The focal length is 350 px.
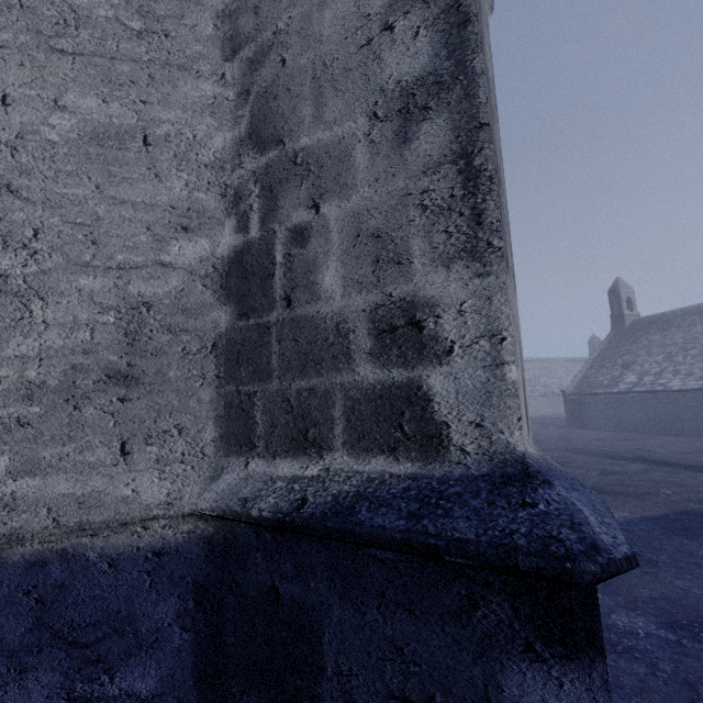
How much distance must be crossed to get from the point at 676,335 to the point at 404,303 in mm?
33699

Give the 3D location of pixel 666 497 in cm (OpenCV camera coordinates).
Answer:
(857, 396, 957)

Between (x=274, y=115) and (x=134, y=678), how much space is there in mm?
2654

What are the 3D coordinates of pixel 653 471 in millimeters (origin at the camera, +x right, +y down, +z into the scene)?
(10803, 4309, 12594)

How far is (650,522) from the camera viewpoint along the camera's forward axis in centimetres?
780

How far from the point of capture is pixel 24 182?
1.74 meters

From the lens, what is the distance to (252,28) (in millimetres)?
2016

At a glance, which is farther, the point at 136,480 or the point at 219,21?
the point at 219,21

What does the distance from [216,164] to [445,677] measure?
2465 millimetres

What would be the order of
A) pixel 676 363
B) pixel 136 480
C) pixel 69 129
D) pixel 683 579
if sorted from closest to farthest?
pixel 136 480
pixel 69 129
pixel 683 579
pixel 676 363

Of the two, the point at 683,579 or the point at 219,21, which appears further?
the point at 683,579

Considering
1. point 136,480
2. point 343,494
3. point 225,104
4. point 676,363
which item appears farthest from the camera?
point 676,363

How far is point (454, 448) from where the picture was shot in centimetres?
122

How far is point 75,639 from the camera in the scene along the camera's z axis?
4.56 feet

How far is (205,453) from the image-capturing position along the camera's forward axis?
1.75m

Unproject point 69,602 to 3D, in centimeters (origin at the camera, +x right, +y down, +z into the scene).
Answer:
(-112, 100, 140)

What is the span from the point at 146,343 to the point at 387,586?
1.53 meters

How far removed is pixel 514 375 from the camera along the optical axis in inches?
45.0

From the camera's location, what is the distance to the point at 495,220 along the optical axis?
4.01 ft

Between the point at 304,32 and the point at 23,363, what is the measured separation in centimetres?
213

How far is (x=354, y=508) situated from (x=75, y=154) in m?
2.20

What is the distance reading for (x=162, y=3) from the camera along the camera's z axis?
80.7 inches

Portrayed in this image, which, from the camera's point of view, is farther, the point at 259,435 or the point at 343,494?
the point at 259,435
